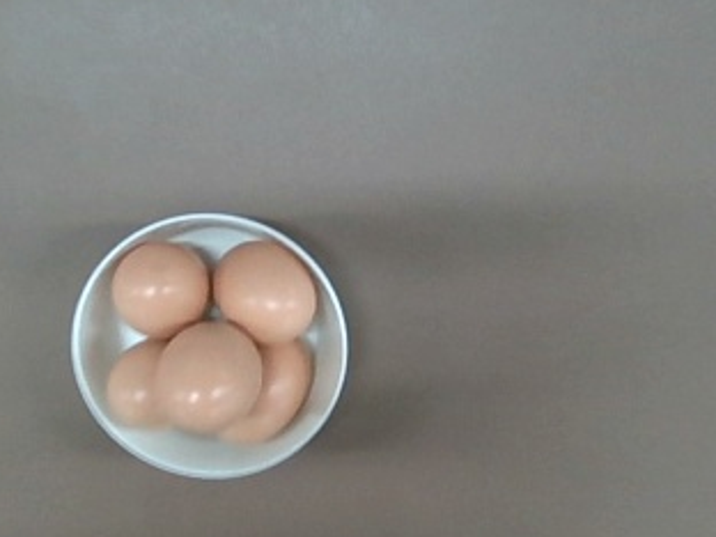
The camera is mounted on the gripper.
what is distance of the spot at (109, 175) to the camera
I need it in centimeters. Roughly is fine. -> about 41 cm
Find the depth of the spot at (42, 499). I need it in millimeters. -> about 436 mm
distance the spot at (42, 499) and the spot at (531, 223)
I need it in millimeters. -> about 278 mm
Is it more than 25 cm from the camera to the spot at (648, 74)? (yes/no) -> yes
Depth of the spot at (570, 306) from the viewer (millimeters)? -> about 432 mm
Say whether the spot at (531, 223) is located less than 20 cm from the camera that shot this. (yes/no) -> no
